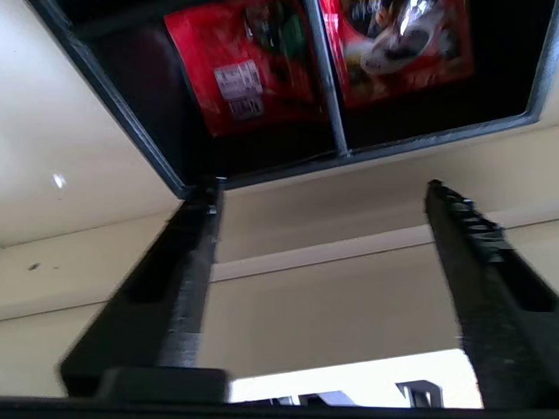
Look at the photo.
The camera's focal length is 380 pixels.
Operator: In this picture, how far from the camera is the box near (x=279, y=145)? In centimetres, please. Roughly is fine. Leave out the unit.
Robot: 18
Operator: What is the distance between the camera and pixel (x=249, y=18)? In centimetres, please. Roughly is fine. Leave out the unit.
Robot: 17
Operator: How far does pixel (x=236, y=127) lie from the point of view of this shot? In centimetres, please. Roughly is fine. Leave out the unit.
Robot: 20
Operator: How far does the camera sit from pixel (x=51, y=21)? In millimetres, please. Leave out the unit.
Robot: 120
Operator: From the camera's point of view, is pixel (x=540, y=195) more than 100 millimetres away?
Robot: Yes
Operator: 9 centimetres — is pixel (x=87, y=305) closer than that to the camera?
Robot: No
